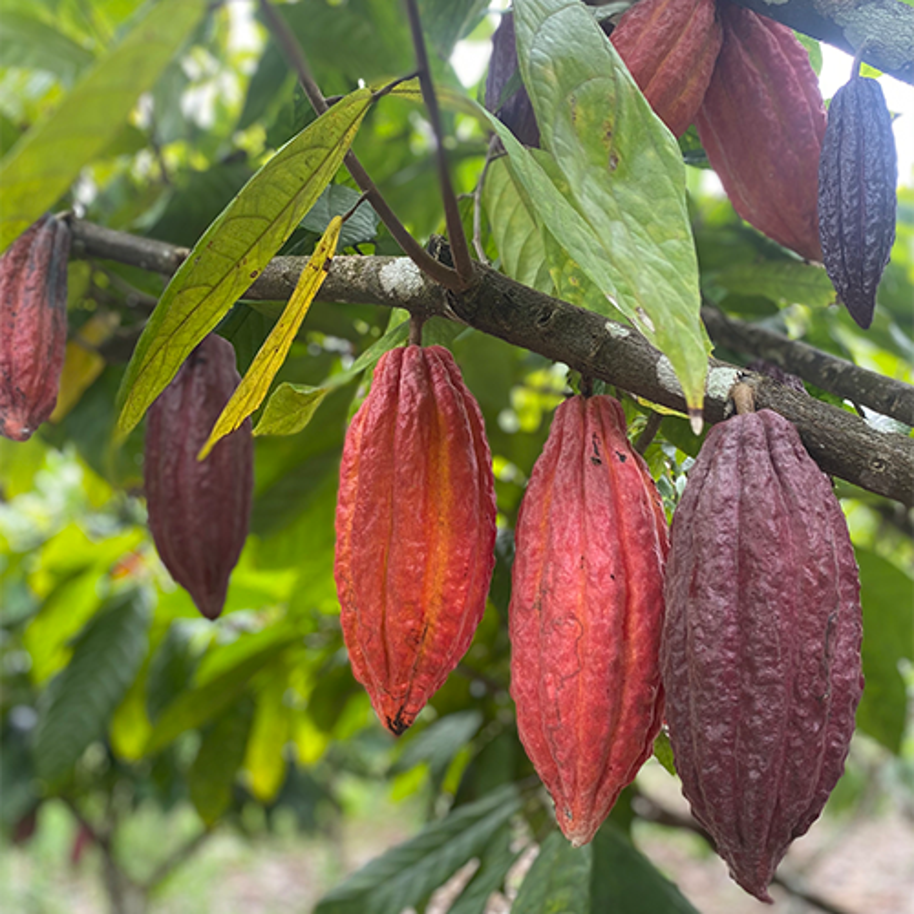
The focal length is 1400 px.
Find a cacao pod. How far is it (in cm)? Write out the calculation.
Pixel: (761, 640)
Edges: (761, 896), (765, 410)
Apparent span = sqrt((765 - 761)^2 + (896 - 410)^2) = 486 px
Physical span: about 19.4 cm
Distance from the camera = focal length * physical span / apparent span = 1400 * 19.4 / 486 = 55.9 cm
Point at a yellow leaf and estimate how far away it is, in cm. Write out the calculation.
Pixel: (276, 340)
Edges: (201, 459), (340, 218)
Apparent span = sqrt((340 - 201)^2 + (459 - 218)^2) = 278 px
Physical span: about 12.2 cm
Distance from the camera = focal length * physical span / apparent span = 1400 * 12.2 / 278 = 61.4 cm
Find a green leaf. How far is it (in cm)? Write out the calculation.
Pixel: (238, 251)
Edges: (117, 426), (362, 90)
Apparent span = sqrt((362 - 117)^2 + (426 - 90)^2) = 416 px
Physical span: about 17.9 cm
Distance from the camera = focal length * physical span / apparent span = 1400 * 17.9 / 416 = 60.2 cm
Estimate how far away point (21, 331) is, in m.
0.768
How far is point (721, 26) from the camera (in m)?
0.713
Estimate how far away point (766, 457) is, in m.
0.572
